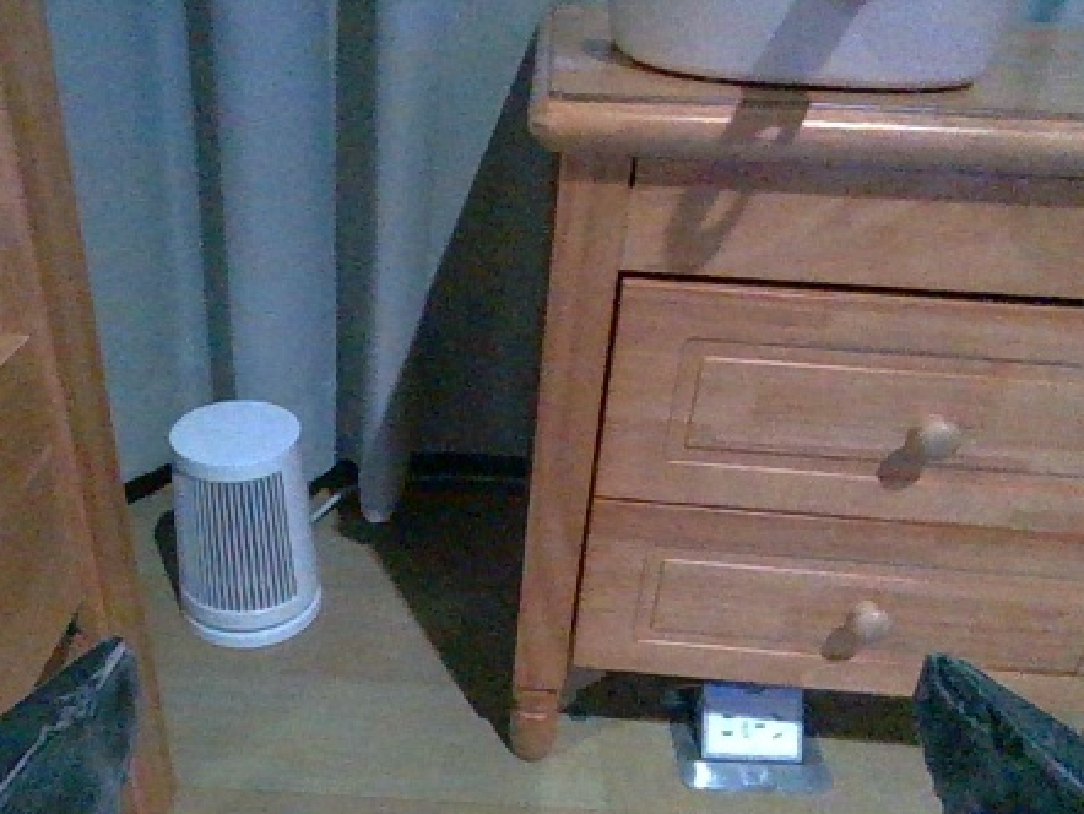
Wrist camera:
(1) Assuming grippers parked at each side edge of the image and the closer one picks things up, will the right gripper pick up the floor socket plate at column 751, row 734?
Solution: yes
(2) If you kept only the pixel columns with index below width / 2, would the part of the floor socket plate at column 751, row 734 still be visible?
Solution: no
